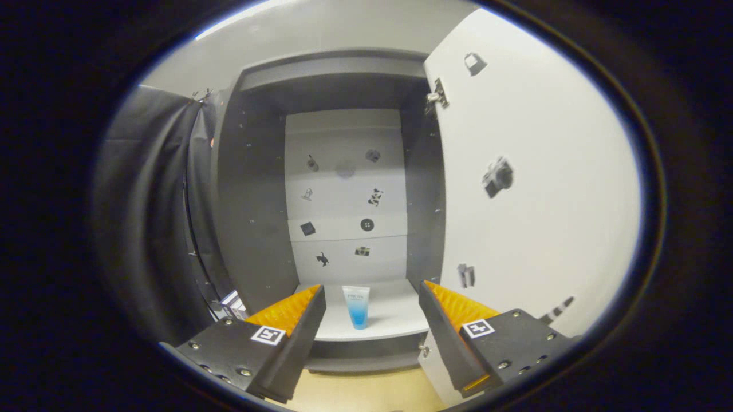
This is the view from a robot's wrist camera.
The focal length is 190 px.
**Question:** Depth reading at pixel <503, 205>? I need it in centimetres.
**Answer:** 17.2

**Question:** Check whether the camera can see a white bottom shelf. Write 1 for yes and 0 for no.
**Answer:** 1

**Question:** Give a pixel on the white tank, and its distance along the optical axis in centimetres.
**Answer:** not in view

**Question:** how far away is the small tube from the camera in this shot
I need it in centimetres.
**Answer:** 30.9

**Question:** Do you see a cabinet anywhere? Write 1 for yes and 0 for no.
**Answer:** 1

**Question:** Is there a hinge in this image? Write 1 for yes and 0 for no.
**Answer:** 1

